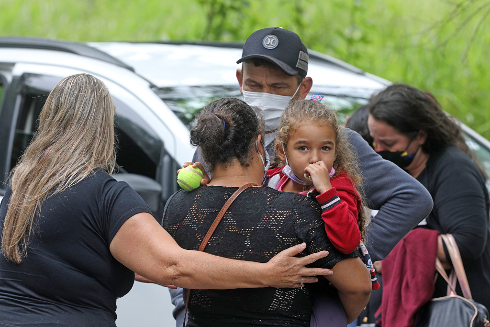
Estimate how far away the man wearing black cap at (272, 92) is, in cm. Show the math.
Edge pixels: (268, 27), (268, 145)
True span ≈ 32.1 cm
Span in pixels = 145 − 27 = 118 px
Focal length ≈ 3010 px
Depth = focal length × true span / span in pixels = 3010 × 32.1 / 118 = 818.8 cm
